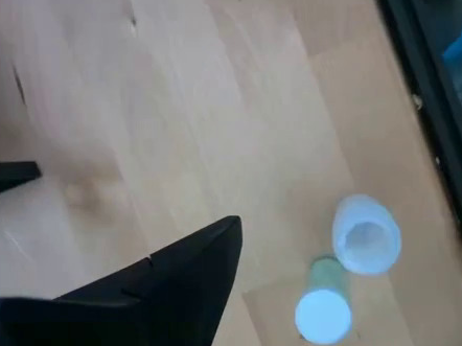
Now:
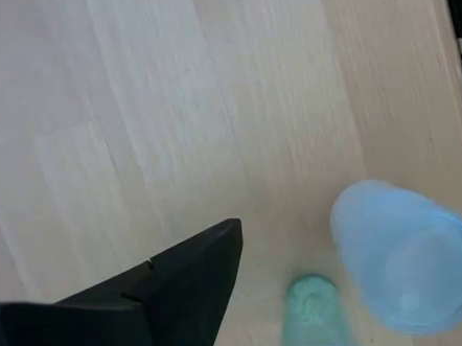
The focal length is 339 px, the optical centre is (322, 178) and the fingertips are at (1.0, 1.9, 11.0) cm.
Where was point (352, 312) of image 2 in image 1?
[354, 281]
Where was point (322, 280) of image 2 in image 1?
[332, 259]
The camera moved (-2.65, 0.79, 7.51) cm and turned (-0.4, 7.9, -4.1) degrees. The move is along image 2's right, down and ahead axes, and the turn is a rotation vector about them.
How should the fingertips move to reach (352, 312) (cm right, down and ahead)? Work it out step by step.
Same point in image 1: (354, 281)
Lens distortion: small
Without the rotation = (354, 281) rotated by (0.4, -7.9, 4.1) degrees = (300, 279)
Shift in x = 300 - 352 = -52 px
Pixels from centre = 300 - 322 = -22 px
Depth = (focal length * move right - pixels from centre * move ahead) / shift = (339 * (-2.65) - (-22) * 7.51) / (-52) = (-898.35 - (-165.22)) / (-52) = -733.13 / (-52) = 14.1 cm
Right of the camera = (x - centre x) * depth / focal length = (352 - 322) * 14.1 / 339 = 1.2 cm
Down from the camera = (y - centre y) * depth / focal length = (312 - 178) * 14.1 / 339 = 5.6 cm
Offset = (right, down, depth) - fingertips = (1.2, 5.6, 14.1) - (1.0, 1.9, 11.0) = (0.2, 3.7, 3.1) cm
Between the fingers? no
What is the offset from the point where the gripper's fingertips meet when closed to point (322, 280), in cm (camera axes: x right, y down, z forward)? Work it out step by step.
Same point in image 1: (332, 259)
Lens distortion: small
Without the rotation = (332, 259) rotated by (0.4, -7.9, 4.1) degrees = (279, 256)
Shift in x = 279 - 322 = -43 px
Pixels from centre = 279 - 322 = -43 px
Depth = (focal length * move right - pixels from centre * move ahead) / shift = (339 * (-2.65) - (-43) * 7.51) / (-43) = (-898.35 - (-322.93)) / (-43) = -575.42 / (-43) = 13.4 cm
Right of the camera = (x - centre x) * depth / focal length = (322 - 322) * 13.4 / 339 = 0.0 cm
Down from the camera = (y - centre y) * depth / focal length = (280 - 178) * 13.4 / 339 = 4.0 cm
Offset = (right, down, depth) - fingertips = (0.0, 4.0, 13.4) - (1.0, 1.9, 11.0) = (-1.0, 2.1, 2.4) cm
Between the fingers? no
